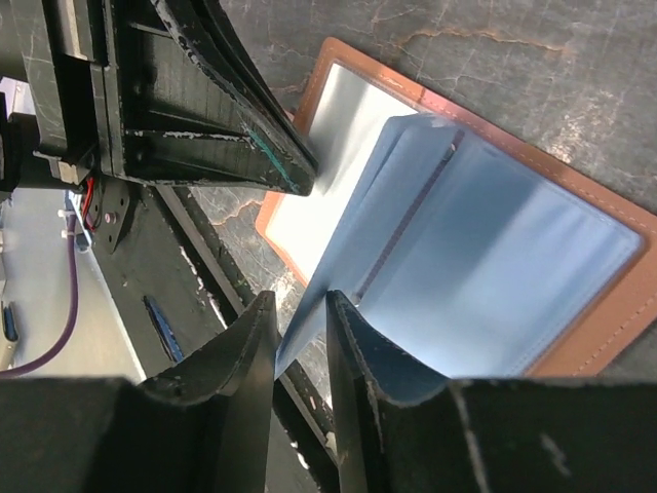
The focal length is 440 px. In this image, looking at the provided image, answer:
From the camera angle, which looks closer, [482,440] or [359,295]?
[482,440]

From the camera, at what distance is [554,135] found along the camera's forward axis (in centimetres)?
14.3

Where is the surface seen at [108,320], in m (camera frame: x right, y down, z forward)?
(-0.202, 0.068, 0.393)

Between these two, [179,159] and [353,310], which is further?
[179,159]

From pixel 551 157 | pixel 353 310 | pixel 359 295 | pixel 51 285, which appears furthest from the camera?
pixel 51 285

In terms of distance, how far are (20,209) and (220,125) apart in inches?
22.93

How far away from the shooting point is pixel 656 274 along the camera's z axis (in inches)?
4.87

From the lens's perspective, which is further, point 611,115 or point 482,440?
point 611,115

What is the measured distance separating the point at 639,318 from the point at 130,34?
179 mm

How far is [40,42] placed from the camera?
13.2cm

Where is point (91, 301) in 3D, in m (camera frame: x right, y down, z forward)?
(-0.233, 0.054, 0.421)

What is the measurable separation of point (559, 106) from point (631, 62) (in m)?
0.020

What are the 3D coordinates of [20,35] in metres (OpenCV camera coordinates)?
(-0.096, -0.065, 0.131)

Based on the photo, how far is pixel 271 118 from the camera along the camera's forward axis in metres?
0.177

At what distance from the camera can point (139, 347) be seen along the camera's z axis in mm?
346

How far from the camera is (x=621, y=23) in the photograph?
13.0 cm

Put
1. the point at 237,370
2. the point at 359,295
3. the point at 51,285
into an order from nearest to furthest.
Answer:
1. the point at 237,370
2. the point at 359,295
3. the point at 51,285

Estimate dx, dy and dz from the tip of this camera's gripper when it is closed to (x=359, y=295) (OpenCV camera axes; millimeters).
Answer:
(21, 2, 27)

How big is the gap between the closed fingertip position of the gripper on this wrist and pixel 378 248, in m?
0.035

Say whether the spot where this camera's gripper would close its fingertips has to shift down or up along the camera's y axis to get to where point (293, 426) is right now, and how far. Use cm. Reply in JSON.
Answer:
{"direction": "down", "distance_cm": 7.9}

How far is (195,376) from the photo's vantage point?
76 mm

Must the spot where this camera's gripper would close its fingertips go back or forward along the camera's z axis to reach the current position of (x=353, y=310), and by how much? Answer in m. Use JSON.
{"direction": "back", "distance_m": 0.029}

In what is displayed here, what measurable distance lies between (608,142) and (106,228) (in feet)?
1.186

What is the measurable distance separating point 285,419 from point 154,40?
0.191m

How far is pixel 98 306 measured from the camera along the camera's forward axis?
0.410 metres

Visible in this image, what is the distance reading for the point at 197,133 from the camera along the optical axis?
17.2cm

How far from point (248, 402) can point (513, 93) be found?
131 mm
